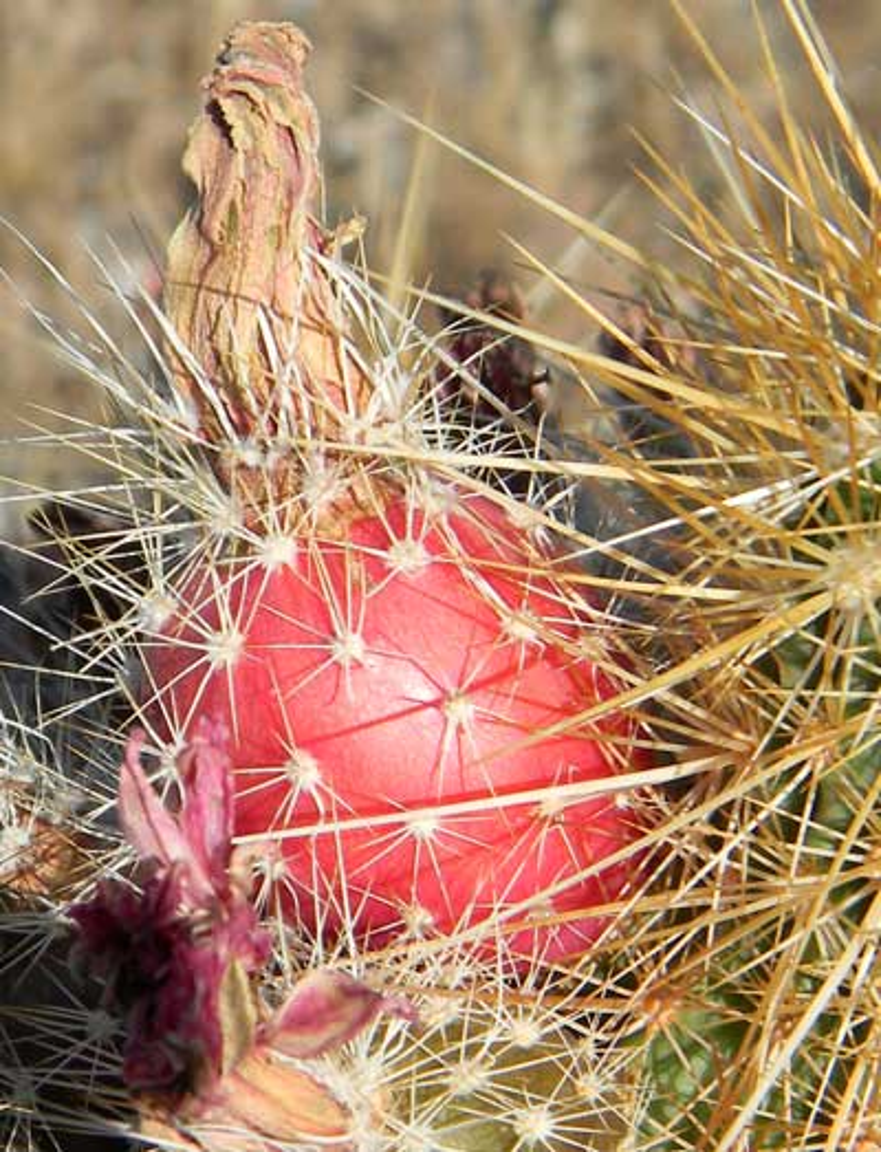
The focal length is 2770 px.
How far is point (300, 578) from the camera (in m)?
0.153
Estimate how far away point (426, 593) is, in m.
0.154
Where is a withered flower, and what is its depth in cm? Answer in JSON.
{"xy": [208, 968], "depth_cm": 13.7}
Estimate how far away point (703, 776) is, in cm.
15.8
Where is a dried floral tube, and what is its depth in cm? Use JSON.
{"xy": [258, 269], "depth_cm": 15.5}
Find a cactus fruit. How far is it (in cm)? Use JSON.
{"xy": [371, 593], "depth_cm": 15.2}
